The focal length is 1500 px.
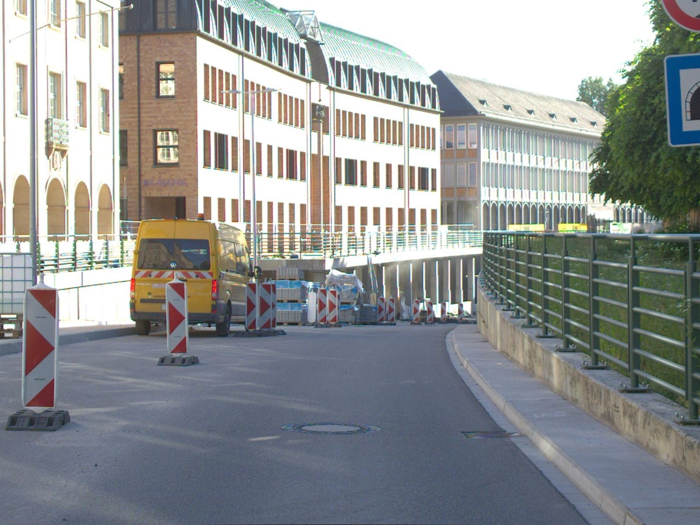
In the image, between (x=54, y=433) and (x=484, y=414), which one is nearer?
(x=54, y=433)

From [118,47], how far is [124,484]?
62.3 m

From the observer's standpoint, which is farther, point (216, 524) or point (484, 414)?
point (484, 414)

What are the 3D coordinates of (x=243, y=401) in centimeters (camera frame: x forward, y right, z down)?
(1564, -112, 144)

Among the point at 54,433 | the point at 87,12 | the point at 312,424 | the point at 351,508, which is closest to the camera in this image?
the point at 351,508

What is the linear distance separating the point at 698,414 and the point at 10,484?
476 centimetres

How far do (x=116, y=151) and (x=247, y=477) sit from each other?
61.2 meters

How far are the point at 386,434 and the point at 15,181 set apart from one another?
47044mm

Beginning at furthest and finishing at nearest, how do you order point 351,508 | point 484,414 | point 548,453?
point 484,414 → point 548,453 → point 351,508

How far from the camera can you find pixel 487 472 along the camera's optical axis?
1053 cm

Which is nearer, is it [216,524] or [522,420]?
[216,524]

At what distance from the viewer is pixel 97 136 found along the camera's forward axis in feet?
221

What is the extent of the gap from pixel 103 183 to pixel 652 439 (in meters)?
59.0

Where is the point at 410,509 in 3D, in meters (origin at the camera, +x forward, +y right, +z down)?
(8.96, 0.36, 1.47)

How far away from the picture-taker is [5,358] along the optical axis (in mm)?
21633

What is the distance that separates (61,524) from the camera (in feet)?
26.7

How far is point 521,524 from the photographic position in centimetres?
849

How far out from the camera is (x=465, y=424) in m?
13.6

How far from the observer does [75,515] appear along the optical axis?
28.1 ft

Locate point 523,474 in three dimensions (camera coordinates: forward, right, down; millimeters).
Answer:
(10433, 1199, 1457)

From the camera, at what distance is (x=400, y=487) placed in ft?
32.2

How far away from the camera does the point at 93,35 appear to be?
219 ft

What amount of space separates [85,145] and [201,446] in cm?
5501
